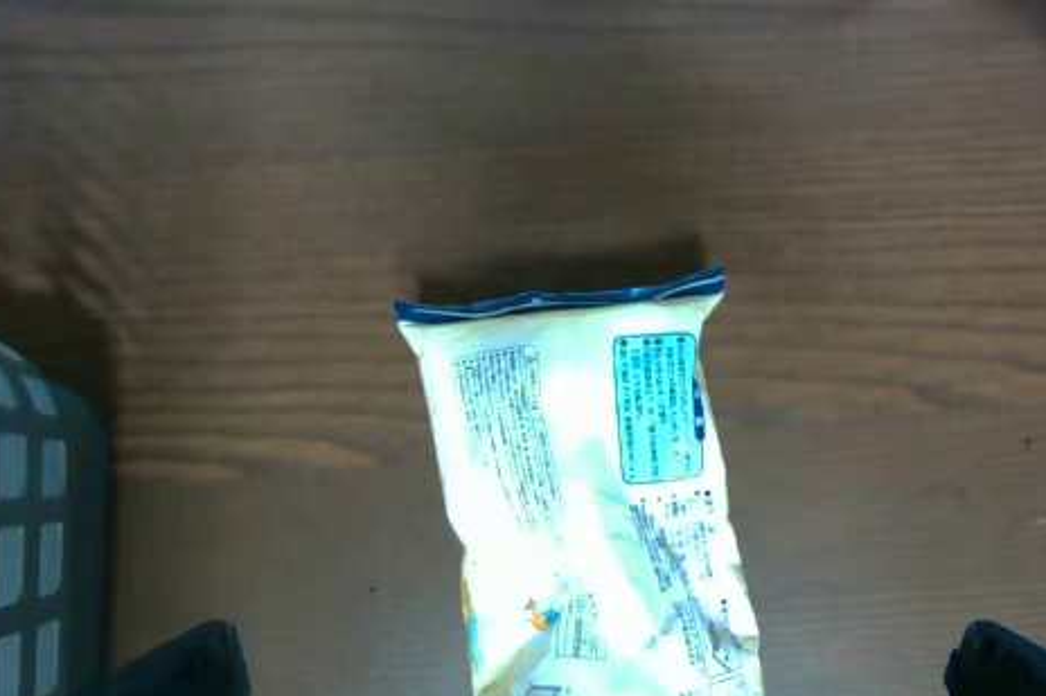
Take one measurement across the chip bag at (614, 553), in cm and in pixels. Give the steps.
Physical size ~ 10.8 cm
Endpoints: (463, 574), (733, 537)
Apparent size = sqrt((733 - 463)**2 + (574 - 537)**2) = 273 px
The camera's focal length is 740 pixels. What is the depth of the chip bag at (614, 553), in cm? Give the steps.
Depth = focal length * physical size / apparent size = 740 * 10.8 / 273 = 29.3 cm
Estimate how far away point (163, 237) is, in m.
0.333
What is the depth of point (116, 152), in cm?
33.8
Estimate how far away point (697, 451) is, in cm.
29.2
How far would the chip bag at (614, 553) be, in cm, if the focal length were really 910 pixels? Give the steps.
Depth = focal length * physical size / apparent size = 910 * 10.8 / 273 = 36.0 cm
